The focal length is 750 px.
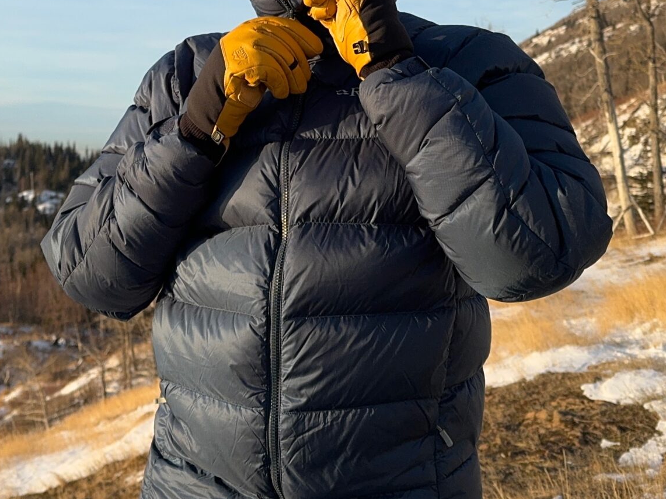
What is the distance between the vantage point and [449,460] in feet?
6.09

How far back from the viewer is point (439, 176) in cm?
163

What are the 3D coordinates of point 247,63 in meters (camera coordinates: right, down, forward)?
(-0.20, -0.43, 1.66)

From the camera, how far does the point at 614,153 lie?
21707mm

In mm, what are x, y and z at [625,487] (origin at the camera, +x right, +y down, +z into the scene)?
(1848, 1492, 5094)

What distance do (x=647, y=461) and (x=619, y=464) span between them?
0.19 meters

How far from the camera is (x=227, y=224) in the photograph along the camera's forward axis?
6.12 ft

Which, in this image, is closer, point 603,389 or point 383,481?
point 383,481

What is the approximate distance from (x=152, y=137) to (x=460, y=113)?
2.62 feet

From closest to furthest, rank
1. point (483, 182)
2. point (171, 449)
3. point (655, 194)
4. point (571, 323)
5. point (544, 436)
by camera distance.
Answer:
point (483, 182), point (171, 449), point (544, 436), point (571, 323), point (655, 194)

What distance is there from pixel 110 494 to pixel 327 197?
7.25m

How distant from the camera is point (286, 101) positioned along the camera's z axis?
6.15ft

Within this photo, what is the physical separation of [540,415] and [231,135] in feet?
19.6

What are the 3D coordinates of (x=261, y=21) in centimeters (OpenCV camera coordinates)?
(-17, -55, 176)

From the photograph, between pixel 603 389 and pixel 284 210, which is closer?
pixel 284 210

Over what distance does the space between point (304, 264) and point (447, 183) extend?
37cm

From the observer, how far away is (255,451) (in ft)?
5.84

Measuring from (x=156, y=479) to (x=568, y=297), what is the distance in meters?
12.3

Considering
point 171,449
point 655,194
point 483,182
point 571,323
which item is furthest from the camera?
point 655,194

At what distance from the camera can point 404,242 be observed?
174 cm

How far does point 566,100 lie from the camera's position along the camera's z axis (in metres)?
62.1

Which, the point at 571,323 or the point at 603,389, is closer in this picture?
the point at 603,389

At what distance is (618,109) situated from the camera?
6331 cm
